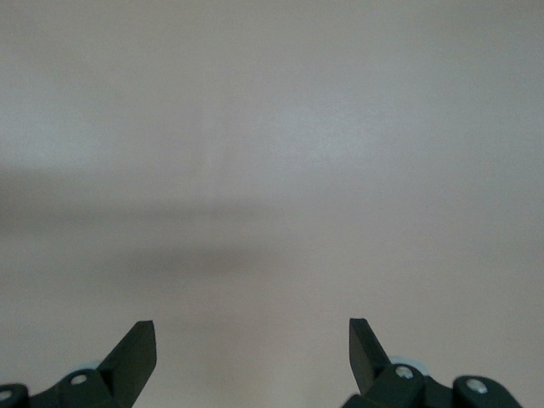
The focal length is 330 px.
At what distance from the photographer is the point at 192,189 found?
59.7 centimetres

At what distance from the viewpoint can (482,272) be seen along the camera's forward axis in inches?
24.03

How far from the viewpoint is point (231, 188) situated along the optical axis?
59.6 cm

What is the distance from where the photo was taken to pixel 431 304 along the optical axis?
0.62 metres

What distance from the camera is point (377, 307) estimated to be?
2.033 feet

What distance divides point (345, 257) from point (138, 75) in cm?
49.4

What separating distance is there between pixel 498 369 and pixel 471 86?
538 millimetres

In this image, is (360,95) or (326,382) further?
(326,382)

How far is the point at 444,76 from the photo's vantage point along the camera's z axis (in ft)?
1.87

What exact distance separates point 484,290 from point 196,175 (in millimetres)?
578

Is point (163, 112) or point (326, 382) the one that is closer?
point (163, 112)

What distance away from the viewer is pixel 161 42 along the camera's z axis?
568mm

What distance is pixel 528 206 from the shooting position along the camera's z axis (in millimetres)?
595

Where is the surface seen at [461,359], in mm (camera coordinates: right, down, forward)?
(362, 299, 630)

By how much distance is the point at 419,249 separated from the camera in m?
0.61

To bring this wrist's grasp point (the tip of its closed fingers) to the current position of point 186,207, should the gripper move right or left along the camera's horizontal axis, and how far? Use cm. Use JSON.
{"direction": "left", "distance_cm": 14.9}

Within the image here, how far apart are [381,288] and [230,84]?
462 millimetres

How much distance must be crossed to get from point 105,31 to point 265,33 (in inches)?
10.96

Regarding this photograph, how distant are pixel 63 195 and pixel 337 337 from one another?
577mm

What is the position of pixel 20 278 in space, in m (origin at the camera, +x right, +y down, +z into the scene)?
(-0.481, 0.139, 0.618)

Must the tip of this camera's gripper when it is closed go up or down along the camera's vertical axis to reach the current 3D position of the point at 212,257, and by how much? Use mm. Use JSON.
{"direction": "down", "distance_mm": 38}

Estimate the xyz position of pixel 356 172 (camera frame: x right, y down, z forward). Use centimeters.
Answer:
(14.8, -5.8, 59.2)

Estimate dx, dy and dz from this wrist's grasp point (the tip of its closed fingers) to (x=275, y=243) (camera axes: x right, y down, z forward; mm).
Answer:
(14, 11, 444)

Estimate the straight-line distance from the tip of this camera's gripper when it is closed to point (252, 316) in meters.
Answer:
0.48
